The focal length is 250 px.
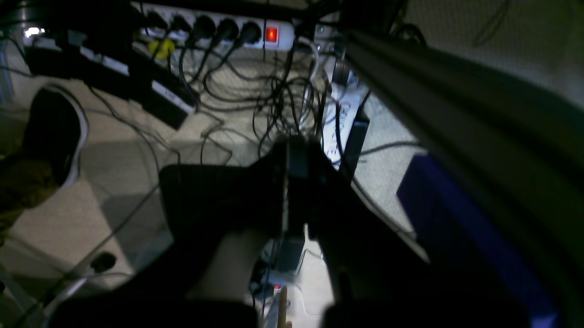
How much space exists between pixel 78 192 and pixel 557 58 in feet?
5.212

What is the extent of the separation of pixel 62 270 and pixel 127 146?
81.1cm

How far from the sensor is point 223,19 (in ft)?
1.630

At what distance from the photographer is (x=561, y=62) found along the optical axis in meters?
0.677

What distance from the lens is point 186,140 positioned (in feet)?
2.612

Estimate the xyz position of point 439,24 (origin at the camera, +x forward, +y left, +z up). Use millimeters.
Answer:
(636, -368, 369)

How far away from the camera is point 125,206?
929 millimetres

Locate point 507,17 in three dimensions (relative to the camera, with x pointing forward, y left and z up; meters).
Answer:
(0.630, -0.544, 0.385)

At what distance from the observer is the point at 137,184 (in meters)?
0.880

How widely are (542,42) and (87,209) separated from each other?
5.154 feet

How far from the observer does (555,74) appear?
694mm

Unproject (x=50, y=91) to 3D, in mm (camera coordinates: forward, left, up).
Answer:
(704, 713, 218)

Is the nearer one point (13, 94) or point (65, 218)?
point (13, 94)

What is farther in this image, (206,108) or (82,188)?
(82,188)

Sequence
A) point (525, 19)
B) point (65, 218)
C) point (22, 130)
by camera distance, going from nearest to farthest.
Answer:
point (525, 19) → point (22, 130) → point (65, 218)

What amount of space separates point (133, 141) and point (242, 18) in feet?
1.816

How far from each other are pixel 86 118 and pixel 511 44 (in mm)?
1241

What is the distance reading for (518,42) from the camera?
25.84 inches

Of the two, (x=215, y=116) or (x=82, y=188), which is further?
(x=82, y=188)

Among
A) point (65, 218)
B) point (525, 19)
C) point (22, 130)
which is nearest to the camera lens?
point (525, 19)

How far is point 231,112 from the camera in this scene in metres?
0.746

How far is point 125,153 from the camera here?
81.6 cm

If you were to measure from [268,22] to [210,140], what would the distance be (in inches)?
16.48
